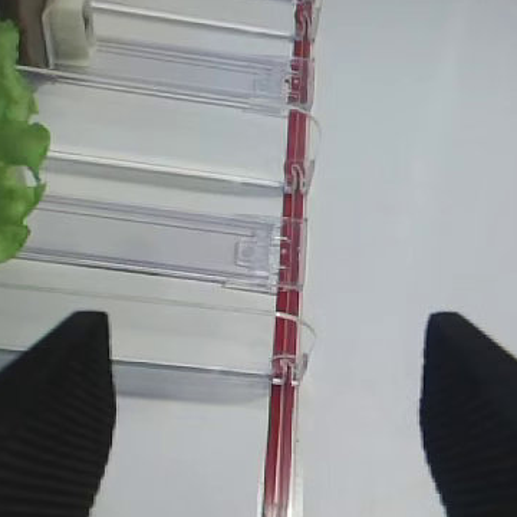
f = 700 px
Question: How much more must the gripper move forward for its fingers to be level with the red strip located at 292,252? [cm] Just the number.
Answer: 20.1

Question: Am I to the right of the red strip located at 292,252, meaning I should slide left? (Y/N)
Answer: N

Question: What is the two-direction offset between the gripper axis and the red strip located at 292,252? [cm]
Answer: right 1.1, down 7.9

